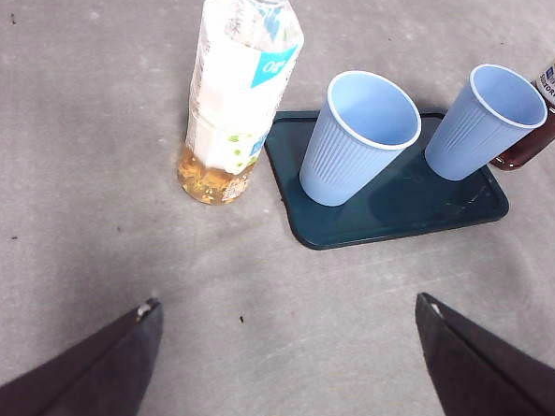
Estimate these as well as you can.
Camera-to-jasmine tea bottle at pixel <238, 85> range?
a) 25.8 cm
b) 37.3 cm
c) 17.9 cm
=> a
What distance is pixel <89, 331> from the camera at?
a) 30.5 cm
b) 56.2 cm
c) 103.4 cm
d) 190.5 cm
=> a
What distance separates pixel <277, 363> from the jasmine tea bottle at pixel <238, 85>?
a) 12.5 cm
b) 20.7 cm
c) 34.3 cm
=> b
